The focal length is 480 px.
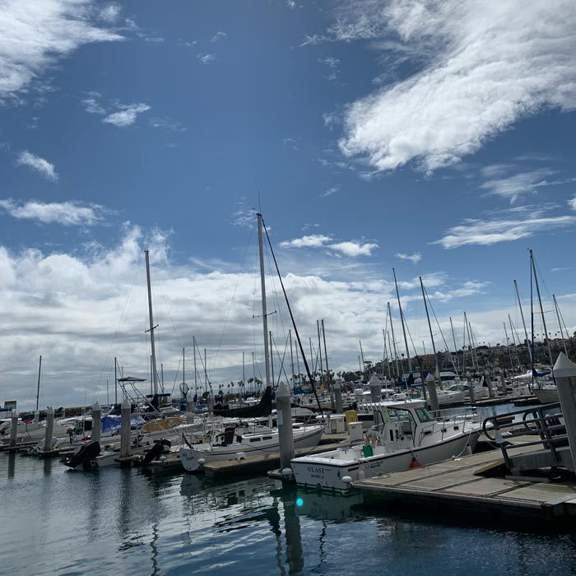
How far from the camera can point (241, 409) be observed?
2611cm

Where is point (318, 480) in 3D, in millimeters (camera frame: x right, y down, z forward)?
(1085, 6943, 17250)

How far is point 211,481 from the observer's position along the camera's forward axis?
22625 millimetres

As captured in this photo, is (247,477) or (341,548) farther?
(247,477)

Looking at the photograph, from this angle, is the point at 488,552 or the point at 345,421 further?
the point at 345,421

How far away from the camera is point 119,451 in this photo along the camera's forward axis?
3278cm

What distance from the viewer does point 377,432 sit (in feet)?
63.7

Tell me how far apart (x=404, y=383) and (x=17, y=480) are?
47151 millimetres

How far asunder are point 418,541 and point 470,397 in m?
45.9

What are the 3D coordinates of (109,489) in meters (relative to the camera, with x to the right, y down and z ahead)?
(-8.79, 9.88, 23.45)

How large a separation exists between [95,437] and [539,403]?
42837 millimetres

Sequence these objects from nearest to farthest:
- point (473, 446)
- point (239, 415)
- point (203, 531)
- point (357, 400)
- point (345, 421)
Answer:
point (203, 531) → point (473, 446) → point (239, 415) → point (345, 421) → point (357, 400)

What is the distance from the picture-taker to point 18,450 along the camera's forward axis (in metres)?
46.2

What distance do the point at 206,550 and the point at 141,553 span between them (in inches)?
70.0

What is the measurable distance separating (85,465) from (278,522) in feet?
67.9

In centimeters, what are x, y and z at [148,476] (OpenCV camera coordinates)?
(-767, 1034, 2625)

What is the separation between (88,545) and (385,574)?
29.5 ft

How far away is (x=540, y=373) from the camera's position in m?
61.5

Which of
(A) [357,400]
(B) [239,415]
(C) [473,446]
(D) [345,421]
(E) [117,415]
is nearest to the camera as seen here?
(C) [473,446]

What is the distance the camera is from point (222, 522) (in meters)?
15.4

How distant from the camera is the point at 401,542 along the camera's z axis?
1168 centimetres

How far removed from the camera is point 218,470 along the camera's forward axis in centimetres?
2302
